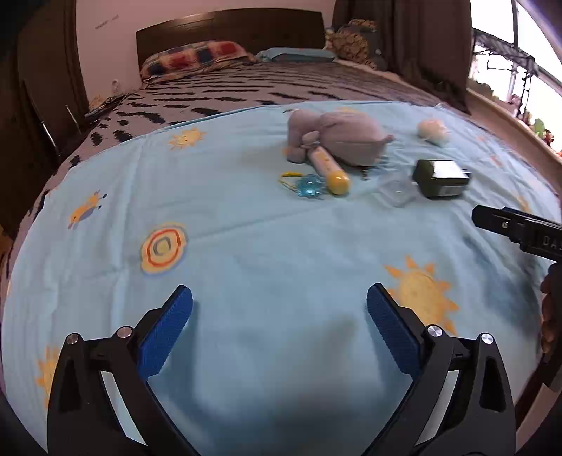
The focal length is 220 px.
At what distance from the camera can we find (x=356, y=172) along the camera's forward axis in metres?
0.212

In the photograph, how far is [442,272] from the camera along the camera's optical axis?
0.126 m

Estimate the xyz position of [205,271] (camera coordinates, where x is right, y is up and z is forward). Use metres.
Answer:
(-0.050, -0.030, 0.134)

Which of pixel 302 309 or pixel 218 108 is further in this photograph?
pixel 218 108

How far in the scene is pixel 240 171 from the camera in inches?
8.42

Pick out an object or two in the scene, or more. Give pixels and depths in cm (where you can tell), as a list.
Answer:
- blue teether (311, 185): 19.3 cm
- dark headboard (231, 29)
- yellow-tipped tube (332, 172): 18.8 cm

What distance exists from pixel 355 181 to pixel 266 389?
0.619 ft

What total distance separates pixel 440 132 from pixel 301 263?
0.998 feet

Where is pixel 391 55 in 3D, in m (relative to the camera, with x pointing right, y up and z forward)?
(0.731, 1.132, 0.959)

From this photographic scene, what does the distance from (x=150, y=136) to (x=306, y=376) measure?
1.336 ft

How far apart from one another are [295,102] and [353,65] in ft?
4.261

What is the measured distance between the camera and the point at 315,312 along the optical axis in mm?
115

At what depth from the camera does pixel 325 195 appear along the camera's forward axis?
0.187 metres

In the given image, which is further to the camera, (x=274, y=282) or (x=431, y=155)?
(x=431, y=155)

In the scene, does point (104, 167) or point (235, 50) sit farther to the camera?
point (235, 50)

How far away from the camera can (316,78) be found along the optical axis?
2.028ft

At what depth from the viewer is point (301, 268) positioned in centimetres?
13.6

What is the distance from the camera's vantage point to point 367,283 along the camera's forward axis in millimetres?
126
